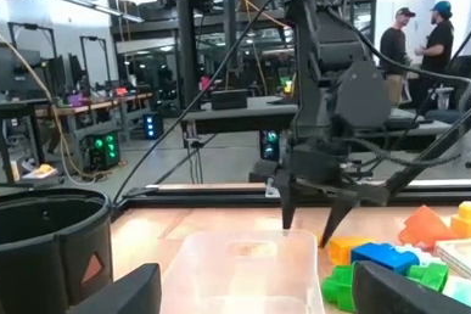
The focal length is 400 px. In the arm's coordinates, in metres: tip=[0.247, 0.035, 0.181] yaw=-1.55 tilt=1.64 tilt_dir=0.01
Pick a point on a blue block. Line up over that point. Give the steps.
Blue block: pixel (379, 252)
Going straight down, the gripper lands: below the picture
Gap right in the picture ≈ 0.164 m
Gap up in the picture ≈ 0.318 m
Picture right, in the arm's axes = (cos(yaw), sin(yaw)) = (cos(-1.55), sin(-1.55)) = (0.021, -1.000)
Picture up, in the arm's axes = (-sin(yaw), cos(yaw)) = (1.000, 0.021)
Move = gap right × picture right + gap up × picture up = 0.164 × (0.021, -1.000) + 0.318 × (1.000, 0.021) = (0.321, -0.157) m
Target = tip + move = (0.247, 0.035) + (0.321, -0.157) = (0.568, -0.122) m
Length of the move = √(0.321² + (-0.157)²) = 0.357 m
Already lined up (within 0.02 m)? 0.357 ≥ 0.02, so no
